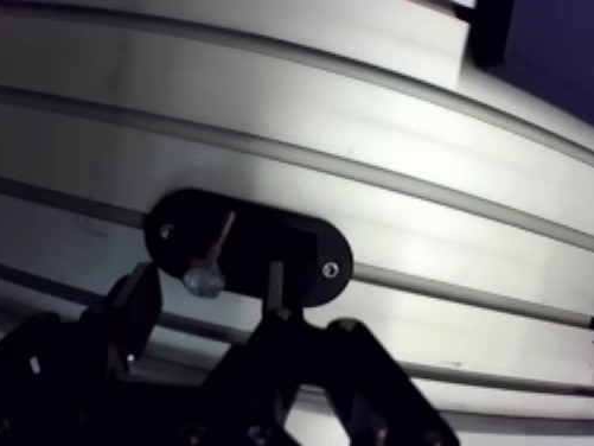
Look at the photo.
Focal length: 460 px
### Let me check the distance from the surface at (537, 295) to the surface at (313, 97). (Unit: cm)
Estimated: 17.4 cm.

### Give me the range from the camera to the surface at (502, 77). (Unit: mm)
That's 214 mm.

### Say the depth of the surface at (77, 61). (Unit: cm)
It's roughly 20.5 cm from the lens.

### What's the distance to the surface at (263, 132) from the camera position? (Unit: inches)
Roughly 8.6 in.

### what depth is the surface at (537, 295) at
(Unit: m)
It's 0.243 m away.

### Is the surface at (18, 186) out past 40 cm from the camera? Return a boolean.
false

